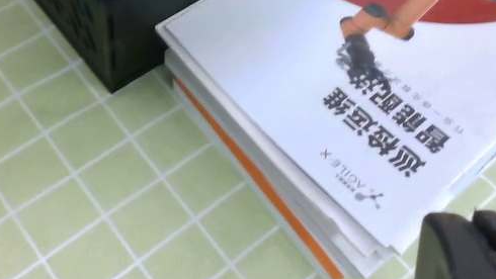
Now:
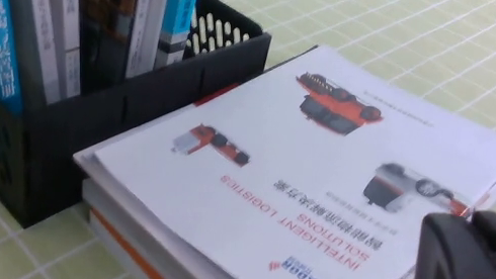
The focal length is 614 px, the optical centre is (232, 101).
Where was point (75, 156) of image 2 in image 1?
[157, 27]
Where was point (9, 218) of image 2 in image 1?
[96, 81]
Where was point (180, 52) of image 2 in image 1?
out of view
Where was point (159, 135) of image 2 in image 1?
[243, 6]
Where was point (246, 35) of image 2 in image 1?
out of view
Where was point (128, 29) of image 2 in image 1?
out of view
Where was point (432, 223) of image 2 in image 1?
on the gripper
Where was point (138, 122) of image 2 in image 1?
out of view
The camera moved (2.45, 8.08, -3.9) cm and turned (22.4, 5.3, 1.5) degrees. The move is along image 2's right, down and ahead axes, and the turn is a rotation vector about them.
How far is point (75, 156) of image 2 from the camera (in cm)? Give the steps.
In image 1: (157, 27)
Lens distortion: small
Without the rotation = (157, 27) rotated by (-22.4, -5.3, -1.5) degrees = (96, 275)
Disparity in y = 275 - 156 = 119 px
Pixels from centre = 275 - 101 = 174 px
Depth = (focal length × move down - pixels from centre × move ahead) / disparity = (614 × 8.08 - 174 × (-3.9)) / 119 = (4961.12 - (-678.6)) / 119 = 5639.72 / 119 = 47.4 cm
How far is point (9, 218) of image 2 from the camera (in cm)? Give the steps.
In image 1: (96, 81)
Lens distortion: small
Without the rotation = (96, 81) rotated by (-22.4, -5.3, -1.5) degrees = (25, 339)
Disparity in y = 339 - 218 = 121 px
Pixels from centre = 339 - 101 = 238 px
Depth = (focal length × move down - pixels from centre × move ahead) / disparity = (614 × 8.08 - 238 × (-3.9)) / 121 = (4961.12 - (-928.2)) / 121 = 5889.32 / 121 = 48.7 cm
